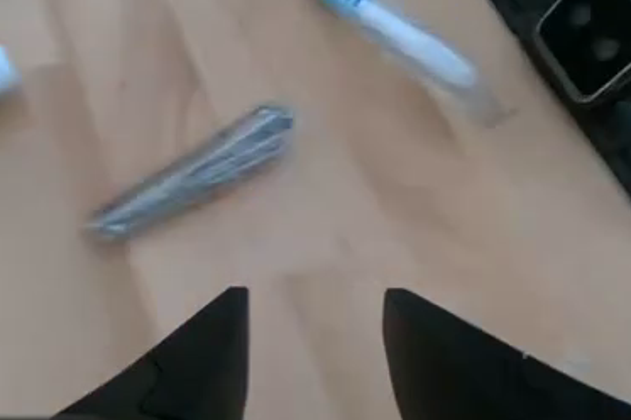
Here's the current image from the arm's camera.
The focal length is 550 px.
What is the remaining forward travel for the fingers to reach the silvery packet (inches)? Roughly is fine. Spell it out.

Four inches

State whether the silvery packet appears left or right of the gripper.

Left

